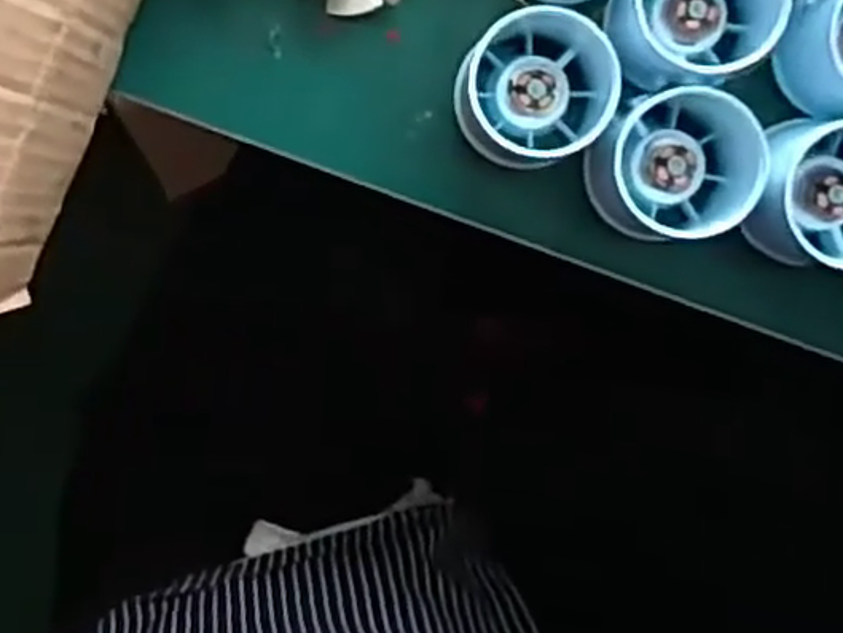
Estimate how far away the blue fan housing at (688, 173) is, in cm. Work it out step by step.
Edges: (583, 164), (768, 164)
Real span ≈ 6.8 cm
Span in the image = 768 - 583 = 185 px
Focal length ≈ 1080 px
Distance from the camera = focal length × real span / span in the image = 1080 × 6.8 / 185 = 39.7 cm
